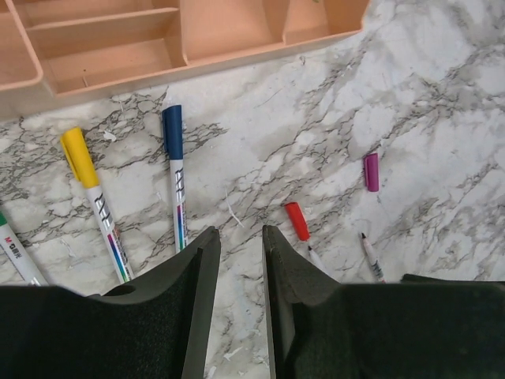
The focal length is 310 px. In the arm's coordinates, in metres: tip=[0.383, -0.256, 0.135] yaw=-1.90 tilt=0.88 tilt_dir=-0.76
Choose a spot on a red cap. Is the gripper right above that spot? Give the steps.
Red cap: pixel (293, 209)
Going straight down, the gripper lands at: (184, 204)
Offset right in the image ≈ 0.104 m
Offset up in the image ≈ -0.011 m
Image right, in the arm's axes = (cos(yaw), sin(yaw)) = (cos(-1.90), sin(-1.90)) = (-0.323, -0.946)
Image up, in the arm's axes = (-sin(yaw), cos(yaw)) = (0.946, -0.323)
Move = offset right × image right + offset up × image up = 0.104 × (-0.323, -0.946) + (-0.011) × (0.946, -0.323) = (-0.044, -0.095) m
Goal = tip + move = (0.383, -0.256) + (-0.044, -0.095) = (0.339, -0.351) m
Length of the move = √((-0.044)² + (-0.095)²) = 0.105 m
Lined up (within 0.02 m)? 0.105 ≥ 0.02, so no
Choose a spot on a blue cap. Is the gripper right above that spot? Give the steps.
Blue cap: pixel (172, 114)
Going straight down, the gripper lands at: (184, 204)
Offset right in the image ≈ -0.008 m
Offset up in the image ≈ 0.069 m
Image right, in the arm's axes = (cos(yaw), sin(yaw)) = (cos(-1.90), sin(-1.90)) = (-0.323, -0.946)
Image up, in the arm's axes = (-sin(yaw), cos(yaw)) = (0.946, -0.323)
Move = offset right × image right + offset up × image up = -0.008 × (-0.323, -0.946) + 0.069 × (0.946, -0.323) = (0.068, -0.015) m
Goal = tip + move = (0.383, -0.256) + (0.068, -0.015) = (0.451, -0.271) m
Length of the move = √(0.068² + (-0.015)²) = 0.070 m
Lined up (within 0.02 m)? 0.070 ≥ 0.02, so no
